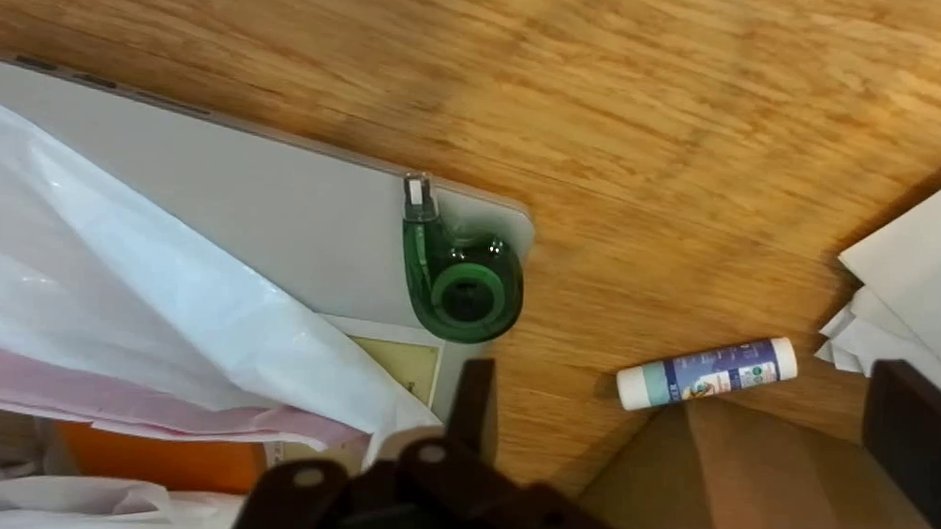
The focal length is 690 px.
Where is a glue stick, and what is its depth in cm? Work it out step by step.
Position in the image: (707, 374)
Opposite edges: (618, 392), (795, 356)
Apparent span = sqrt((795 - 618)^2 + (392 - 356)^2) = 181 px
Physical span: about 9.5 cm
Distance = focal length * physical span / apparent span = 690 * 9.5 / 181 = 36.2 cm
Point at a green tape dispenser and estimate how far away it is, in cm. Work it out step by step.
Position in the image: (468, 289)
Opposite edges: (404, 259), (518, 259)
Apparent span = 518 - 404 = 114 px
Physical span: about 4.8 cm
Distance = focal length * physical span / apparent span = 690 * 4.8 / 114 = 29.1 cm
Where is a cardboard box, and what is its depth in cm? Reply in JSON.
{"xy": [746, 482], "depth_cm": 36.1}
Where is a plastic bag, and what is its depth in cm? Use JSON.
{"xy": [137, 256], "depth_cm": 28.5}
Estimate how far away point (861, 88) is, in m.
0.280
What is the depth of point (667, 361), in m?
0.377
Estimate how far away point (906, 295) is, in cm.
34.3
